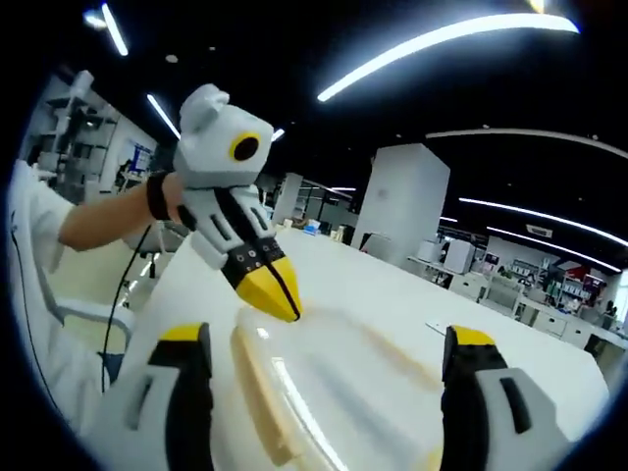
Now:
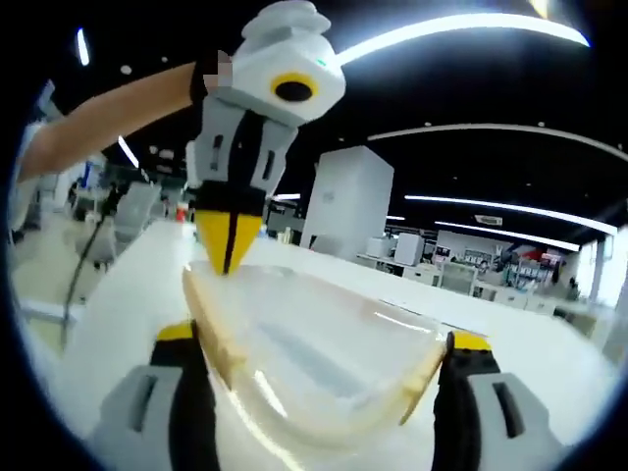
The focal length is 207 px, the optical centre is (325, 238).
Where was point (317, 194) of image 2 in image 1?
[372, 191]
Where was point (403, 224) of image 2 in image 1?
[456, 226]
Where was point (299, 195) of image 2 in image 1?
[354, 189]
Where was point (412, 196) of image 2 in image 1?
[466, 199]
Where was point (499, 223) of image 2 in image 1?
[549, 235]
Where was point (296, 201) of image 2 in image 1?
[351, 194]
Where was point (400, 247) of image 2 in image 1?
[451, 254]
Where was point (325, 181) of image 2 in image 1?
[380, 177]
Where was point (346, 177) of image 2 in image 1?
[402, 175]
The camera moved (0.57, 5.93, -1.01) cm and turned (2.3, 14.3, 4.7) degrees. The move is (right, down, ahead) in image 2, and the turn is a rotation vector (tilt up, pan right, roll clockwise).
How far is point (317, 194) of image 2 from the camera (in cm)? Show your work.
Match in image 1: (372, 191)
Lens distortion: small
With the camera's turn undone = (372, 191) rotated by (-2.3, -14.3, -4.7) degrees = (316, 199)
Disparity in y = 199 − 194 = 5 px, too small to triangulate
Estimated depth ≈ 357.4 cm
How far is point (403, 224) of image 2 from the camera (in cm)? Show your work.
Match in image 1: (456, 226)
Lens distortion: too large to triangulate
Estimated depth ≈ 534.9 cm
